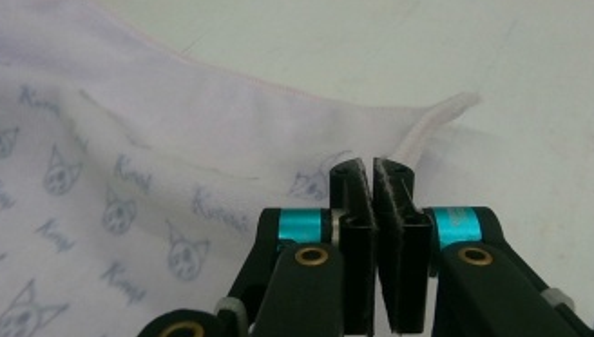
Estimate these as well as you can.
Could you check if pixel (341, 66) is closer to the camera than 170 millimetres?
no

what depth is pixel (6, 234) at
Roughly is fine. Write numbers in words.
two hundred fourteen millimetres

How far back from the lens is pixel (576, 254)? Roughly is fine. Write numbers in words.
one hundred fifty-five millimetres

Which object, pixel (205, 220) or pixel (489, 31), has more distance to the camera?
pixel (489, 31)

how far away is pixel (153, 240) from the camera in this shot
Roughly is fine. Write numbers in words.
one hundred eighty-three millimetres

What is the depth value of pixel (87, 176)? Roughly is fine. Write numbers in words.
two hundred nine millimetres

